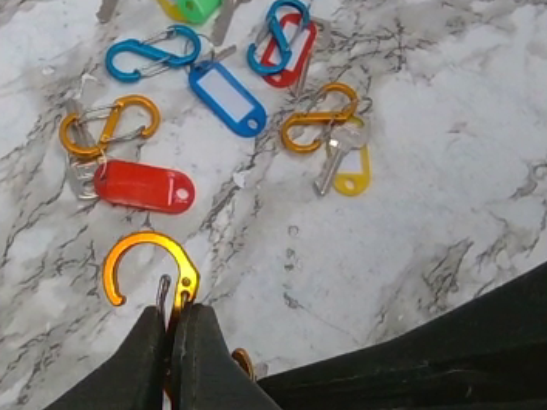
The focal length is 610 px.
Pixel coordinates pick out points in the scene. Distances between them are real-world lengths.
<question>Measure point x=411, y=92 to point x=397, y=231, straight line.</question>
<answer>Roughly 8.6 cm.</answer>
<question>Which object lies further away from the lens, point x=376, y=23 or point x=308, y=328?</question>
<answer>Point x=376, y=23.</answer>
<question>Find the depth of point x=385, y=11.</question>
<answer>37.5 cm or so.</answer>
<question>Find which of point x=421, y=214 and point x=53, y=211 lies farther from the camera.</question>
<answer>Point x=421, y=214, it's more distant.</answer>
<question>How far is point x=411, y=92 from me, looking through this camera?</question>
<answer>The depth is 36.0 cm.</answer>
